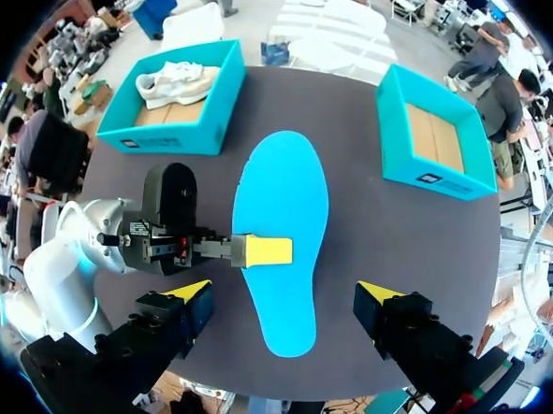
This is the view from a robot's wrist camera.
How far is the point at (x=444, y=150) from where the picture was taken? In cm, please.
It's about 44.6 cm away.
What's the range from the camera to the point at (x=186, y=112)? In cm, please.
Somewhere near 48.4 cm.
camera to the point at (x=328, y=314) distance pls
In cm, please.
39.2 cm or so.
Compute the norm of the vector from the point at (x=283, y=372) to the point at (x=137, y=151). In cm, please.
73.2 cm or so.
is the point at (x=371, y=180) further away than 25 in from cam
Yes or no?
no
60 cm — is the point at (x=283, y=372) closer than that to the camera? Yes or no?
yes
